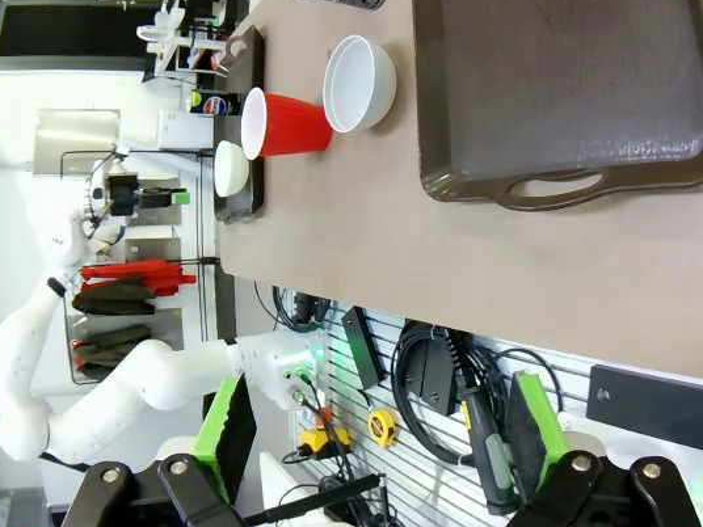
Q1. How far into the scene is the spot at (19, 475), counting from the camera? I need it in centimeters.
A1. approx. 357 cm

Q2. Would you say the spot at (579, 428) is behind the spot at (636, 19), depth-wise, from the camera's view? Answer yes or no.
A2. yes

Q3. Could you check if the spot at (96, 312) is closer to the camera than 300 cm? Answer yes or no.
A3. no

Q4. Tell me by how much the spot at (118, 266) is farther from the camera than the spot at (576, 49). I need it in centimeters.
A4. approx. 359 cm

